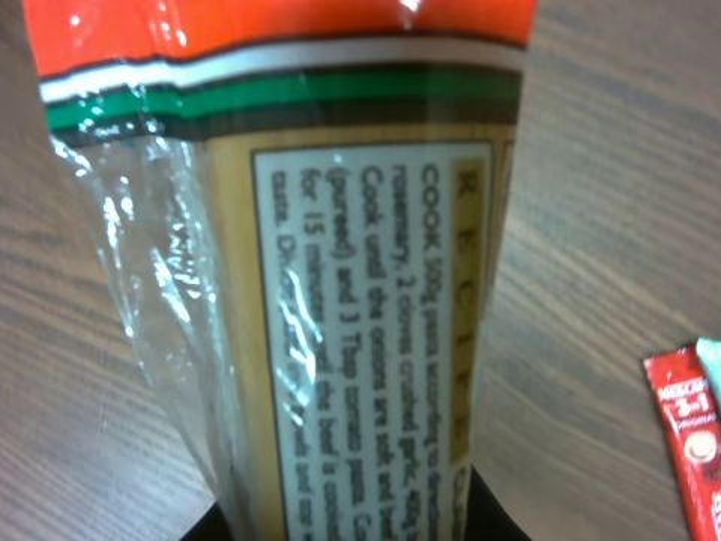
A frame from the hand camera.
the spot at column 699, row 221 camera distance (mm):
283
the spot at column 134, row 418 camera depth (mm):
301
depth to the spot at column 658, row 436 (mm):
280
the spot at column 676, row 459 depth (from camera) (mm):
273
